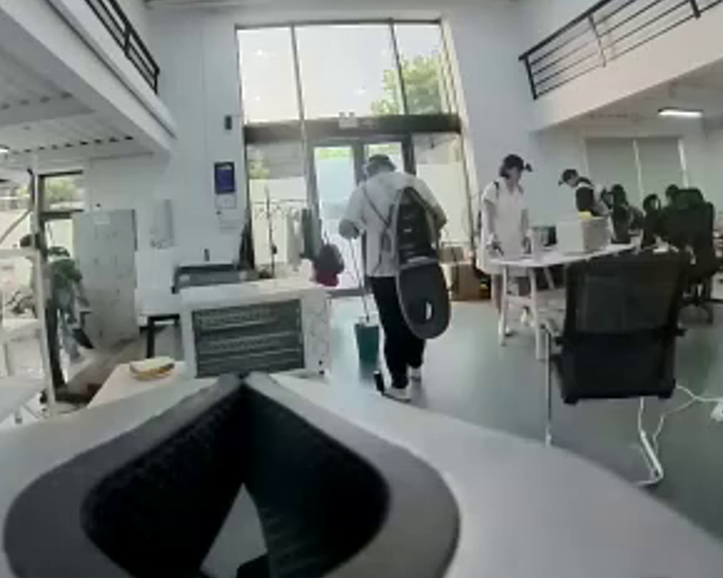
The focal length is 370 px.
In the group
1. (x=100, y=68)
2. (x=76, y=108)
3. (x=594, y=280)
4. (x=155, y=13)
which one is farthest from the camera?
(x=155, y=13)

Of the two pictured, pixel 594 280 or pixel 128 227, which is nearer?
pixel 594 280

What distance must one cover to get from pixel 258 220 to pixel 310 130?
5.070 feet

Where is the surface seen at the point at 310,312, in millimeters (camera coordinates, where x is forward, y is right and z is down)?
(1148, -149, 73)

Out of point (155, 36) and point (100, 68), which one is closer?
point (100, 68)

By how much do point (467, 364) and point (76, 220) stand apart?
4.858 meters

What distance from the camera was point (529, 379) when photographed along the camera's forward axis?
2845 millimetres

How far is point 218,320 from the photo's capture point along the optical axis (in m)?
1.050

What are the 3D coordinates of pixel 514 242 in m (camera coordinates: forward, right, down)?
(3.617, 1.444, -0.388)

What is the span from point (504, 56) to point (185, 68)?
5.028m

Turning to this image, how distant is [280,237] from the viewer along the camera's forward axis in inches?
203.63

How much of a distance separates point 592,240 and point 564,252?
0.270 metres

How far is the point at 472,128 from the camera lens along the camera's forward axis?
5.444 meters

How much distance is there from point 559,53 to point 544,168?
1715mm

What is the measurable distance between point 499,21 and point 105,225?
22.562 ft

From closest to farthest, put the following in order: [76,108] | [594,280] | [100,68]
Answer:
[594,280]
[100,68]
[76,108]

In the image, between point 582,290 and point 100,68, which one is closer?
point 582,290

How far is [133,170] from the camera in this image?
436.2 centimetres

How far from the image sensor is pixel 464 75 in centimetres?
531.4

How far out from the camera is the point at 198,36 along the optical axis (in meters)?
4.326

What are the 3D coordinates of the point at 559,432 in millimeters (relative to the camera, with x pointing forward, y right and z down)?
(2070, 1079, 786)

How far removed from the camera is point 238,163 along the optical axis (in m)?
4.826

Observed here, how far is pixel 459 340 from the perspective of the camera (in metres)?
3.858
